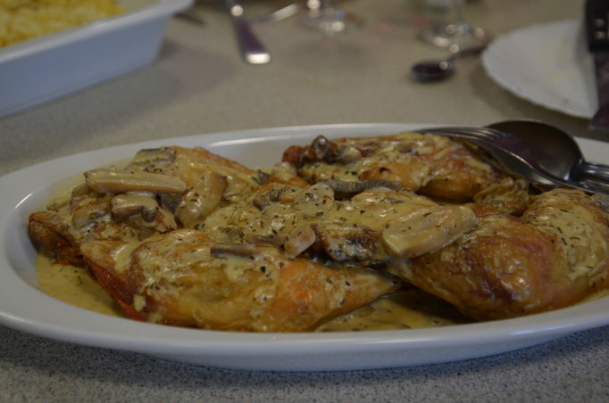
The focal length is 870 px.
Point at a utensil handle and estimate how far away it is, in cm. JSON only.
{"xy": [250, 43], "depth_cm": 90.1}
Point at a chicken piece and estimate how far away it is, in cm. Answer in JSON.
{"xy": [228, 283], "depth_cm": 47.5}
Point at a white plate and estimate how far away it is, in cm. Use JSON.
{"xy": [546, 67], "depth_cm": 80.9}
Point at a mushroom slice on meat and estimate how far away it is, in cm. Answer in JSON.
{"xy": [132, 182], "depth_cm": 52.8}
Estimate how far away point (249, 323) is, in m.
0.47
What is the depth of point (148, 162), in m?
0.56
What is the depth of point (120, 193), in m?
0.53
